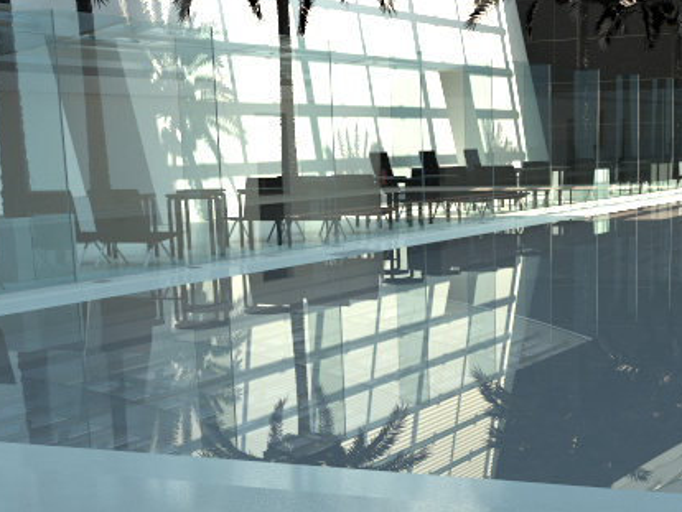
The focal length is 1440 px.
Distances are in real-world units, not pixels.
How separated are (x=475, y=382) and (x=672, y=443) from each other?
6.59ft

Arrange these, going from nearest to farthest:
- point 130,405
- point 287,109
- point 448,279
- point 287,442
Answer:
point 287,442 → point 130,405 → point 448,279 → point 287,109

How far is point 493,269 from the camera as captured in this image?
618 inches

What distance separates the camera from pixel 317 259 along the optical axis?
1781 centimetres

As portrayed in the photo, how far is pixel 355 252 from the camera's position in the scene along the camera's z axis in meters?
18.7

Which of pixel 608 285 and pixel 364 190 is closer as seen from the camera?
pixel 608 285

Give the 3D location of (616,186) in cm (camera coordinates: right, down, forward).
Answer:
(590, -145, 3120)

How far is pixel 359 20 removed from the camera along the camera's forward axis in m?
35.7

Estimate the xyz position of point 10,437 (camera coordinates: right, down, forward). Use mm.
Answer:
(-1595, 875, 7002)

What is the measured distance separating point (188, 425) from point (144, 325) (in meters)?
4.47

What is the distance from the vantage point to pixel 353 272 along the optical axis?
1584 centimetres

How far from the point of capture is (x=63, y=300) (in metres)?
13.6

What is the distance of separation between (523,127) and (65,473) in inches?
827

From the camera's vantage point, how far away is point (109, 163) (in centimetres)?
1564

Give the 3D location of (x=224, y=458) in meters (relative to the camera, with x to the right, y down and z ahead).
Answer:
(-0.51, 0.89, 6.31)

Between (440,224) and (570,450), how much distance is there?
1697cm

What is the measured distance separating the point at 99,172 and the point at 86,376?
22.4 ft

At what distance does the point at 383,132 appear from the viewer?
21.3 metres

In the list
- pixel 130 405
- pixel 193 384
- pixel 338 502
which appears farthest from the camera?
pixel 193 384

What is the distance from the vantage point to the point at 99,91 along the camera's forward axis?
612 inches

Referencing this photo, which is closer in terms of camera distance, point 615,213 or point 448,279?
point 448,279

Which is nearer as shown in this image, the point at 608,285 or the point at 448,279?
the point at 608,285

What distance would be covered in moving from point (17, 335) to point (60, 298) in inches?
103
